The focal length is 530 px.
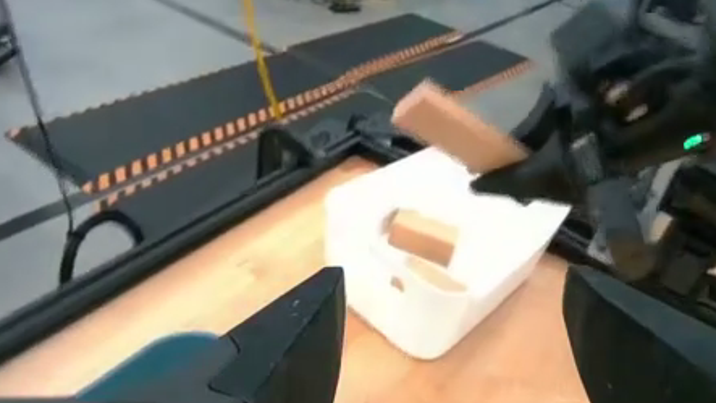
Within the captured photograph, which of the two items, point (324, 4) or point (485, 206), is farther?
point (324, 4)

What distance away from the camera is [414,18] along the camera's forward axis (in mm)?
3586

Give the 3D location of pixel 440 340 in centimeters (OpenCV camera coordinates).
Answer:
(6.0, 10.1, 37.5)

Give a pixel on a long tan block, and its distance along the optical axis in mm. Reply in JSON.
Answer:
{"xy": [438, 115], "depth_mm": 309}

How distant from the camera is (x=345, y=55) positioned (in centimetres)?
288.2

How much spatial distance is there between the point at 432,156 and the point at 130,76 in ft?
7.337

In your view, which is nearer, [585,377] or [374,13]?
[585,377]

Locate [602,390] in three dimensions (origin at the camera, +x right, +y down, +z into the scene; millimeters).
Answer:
(42, 32, 85)

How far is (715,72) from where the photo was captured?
245mm

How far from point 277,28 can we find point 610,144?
3.004 meters

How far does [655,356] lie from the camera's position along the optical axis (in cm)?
7.0

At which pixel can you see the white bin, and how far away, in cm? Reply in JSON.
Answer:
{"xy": [438, 306], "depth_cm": 34.9}

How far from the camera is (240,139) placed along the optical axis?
2.079m

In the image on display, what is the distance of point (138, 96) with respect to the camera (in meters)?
2.258

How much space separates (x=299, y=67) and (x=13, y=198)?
1410 mm

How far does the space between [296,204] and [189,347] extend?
246 millimetres

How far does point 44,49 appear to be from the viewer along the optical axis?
2.501 metres

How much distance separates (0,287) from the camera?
4.639 feet

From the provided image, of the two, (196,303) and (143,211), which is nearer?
(196,303)
